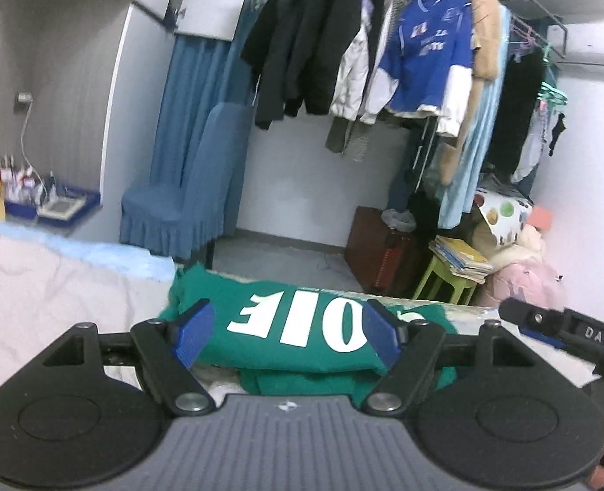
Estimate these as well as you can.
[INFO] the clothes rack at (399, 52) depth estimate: 1.35 meters.
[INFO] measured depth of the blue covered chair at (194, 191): 1.44 meters.
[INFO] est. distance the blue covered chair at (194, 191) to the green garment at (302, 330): 1.14 meters.
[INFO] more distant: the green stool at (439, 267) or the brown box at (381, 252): The brown box.
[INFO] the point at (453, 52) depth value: 1.08 meters.
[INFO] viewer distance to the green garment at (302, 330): 0.47 meters.
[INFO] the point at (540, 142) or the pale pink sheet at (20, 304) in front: The pale pink sheet at (20, 304).
